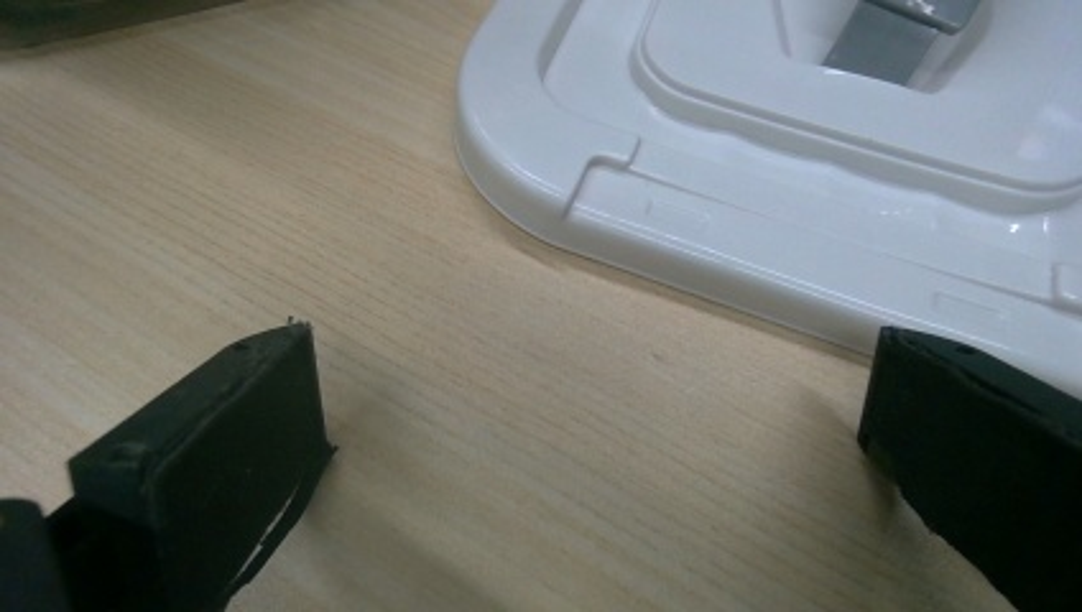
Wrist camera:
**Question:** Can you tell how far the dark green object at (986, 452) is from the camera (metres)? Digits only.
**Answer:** 0.072

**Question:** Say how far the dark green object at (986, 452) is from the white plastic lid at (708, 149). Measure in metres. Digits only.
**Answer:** 0.074

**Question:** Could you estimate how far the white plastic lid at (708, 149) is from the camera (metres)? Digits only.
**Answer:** 0.119

